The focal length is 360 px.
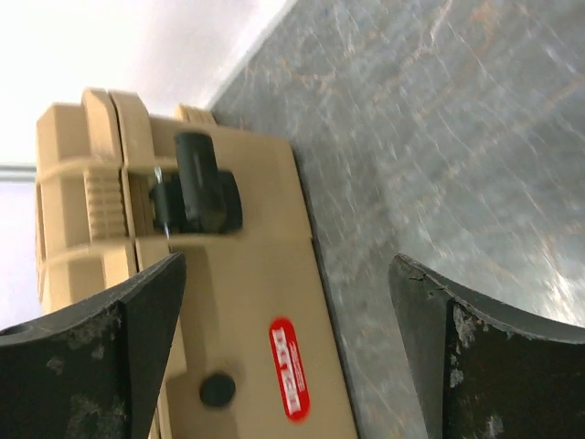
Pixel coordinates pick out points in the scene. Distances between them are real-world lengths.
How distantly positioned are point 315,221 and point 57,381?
0.29 metres

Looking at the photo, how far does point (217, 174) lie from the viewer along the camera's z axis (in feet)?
0.69

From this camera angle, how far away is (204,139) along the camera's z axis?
20.8 centimetres

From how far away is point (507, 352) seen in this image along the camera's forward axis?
2.76 inches

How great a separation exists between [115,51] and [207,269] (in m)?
0.33

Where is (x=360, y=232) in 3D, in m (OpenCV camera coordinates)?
(0.059, 0.010, 0.303)

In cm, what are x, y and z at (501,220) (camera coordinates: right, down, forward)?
(12.6, 0.0, 21.3)

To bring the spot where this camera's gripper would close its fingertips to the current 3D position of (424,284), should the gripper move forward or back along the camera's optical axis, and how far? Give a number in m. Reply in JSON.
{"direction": "back", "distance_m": 0.037}

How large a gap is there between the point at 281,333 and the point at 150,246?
0.13 metres

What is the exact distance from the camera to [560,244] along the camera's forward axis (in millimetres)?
190

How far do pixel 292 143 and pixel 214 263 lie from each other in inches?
6.59

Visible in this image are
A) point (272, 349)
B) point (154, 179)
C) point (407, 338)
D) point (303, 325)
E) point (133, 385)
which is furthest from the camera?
point (303, 325)

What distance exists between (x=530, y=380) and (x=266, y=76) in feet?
1.30

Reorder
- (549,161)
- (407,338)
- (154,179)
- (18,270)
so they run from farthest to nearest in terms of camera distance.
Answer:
(18,270), (154,179), (549,161), (407,338)

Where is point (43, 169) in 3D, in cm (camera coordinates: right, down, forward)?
(-16.0, -3.3, 22.9)

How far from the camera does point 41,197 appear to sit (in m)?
0.23

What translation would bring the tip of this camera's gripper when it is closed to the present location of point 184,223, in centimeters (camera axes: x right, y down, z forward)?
(-7.0, -1.6, 9.1)

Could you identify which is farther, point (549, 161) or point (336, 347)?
point (336, 347)

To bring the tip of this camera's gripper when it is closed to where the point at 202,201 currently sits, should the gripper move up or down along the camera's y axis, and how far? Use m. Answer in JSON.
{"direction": "up", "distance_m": 0.028}

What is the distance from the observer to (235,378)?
0.25m

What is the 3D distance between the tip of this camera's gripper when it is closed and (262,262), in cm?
14.7

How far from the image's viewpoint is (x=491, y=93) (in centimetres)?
21.5

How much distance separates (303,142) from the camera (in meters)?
0.36

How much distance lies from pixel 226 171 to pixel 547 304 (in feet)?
0.74

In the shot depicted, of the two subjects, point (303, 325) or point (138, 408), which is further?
point (303, 325)

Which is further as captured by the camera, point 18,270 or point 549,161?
point 18,270

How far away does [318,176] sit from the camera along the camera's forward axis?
0.34 m
